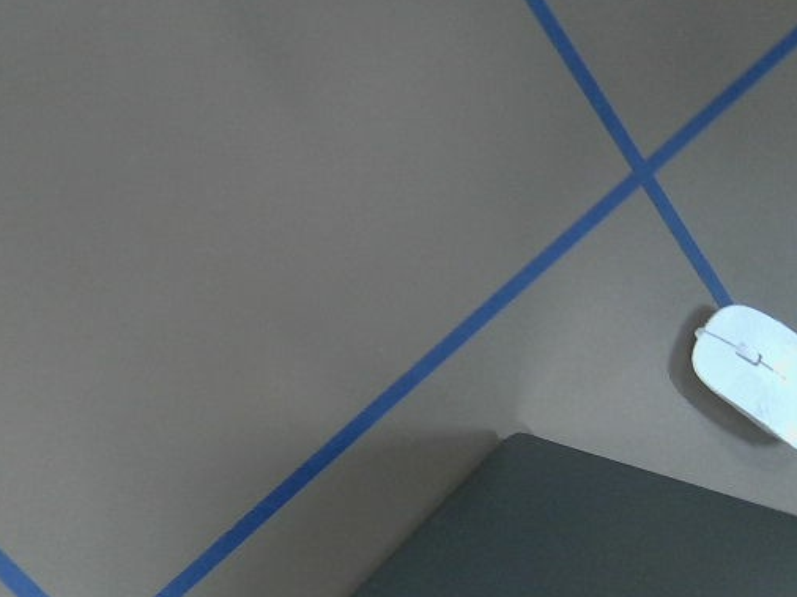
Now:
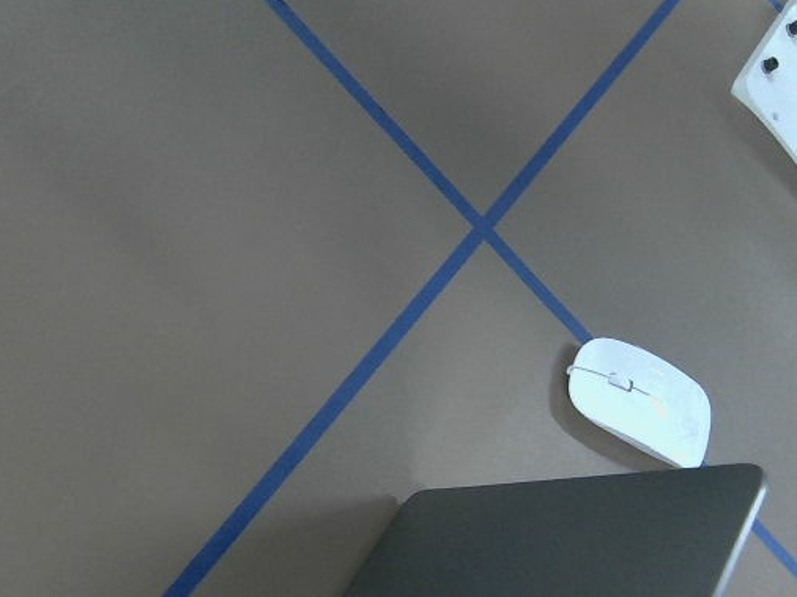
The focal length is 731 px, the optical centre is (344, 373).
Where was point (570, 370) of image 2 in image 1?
[699, 334]
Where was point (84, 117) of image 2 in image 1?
[259, 18]
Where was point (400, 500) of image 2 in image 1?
[501, 436]
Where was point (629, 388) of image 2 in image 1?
[756, 362]
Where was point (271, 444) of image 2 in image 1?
[391, 368]
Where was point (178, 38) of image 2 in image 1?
out of view
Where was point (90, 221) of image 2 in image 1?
[253, 130]
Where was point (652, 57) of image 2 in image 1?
out of view
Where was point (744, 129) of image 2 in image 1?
out of view
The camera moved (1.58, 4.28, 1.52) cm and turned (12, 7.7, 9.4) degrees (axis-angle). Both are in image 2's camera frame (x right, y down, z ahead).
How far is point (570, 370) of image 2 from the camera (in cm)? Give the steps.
In image 1: (699, 334)
Lens distortion: small
Without the rotation = (699, 334) rotated by (-12, -7.7, -9.4) degrees = (587, 438)
Disparity in y = 438 − 370 = 68 px
Pixels from centre = 438 − 373 = 65 px
Depth = (focal length × move down − pixels from centre × move ahead) ÷ disparity = (731 × 4.28 − 65 × 1.52) ÷ 68 = (3128.68 − 98.8) ÷ 68 = 3029.88 ÷ 68 = 44.6 cm
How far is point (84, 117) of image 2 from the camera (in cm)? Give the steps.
In image 1: (259, 18)
Lens distortion: small
Without the rotation = (259, 18) rotated by (-12, -7.7, -9.4) degrees = (124, 210)
Disparity in y = 210 − 117 = 93 px
Pixels from centre = 210 − 373 = -163 px
Depth = (focal length × move down − pixels from centre × move ahead) ÷ disparity = (731 × 4.28 − (-163) × 1.52) ÷ 93 = (3128.68 − (-247.76)) ÷ 93 = 3376.44 ÷ 93 = 36.3 cm
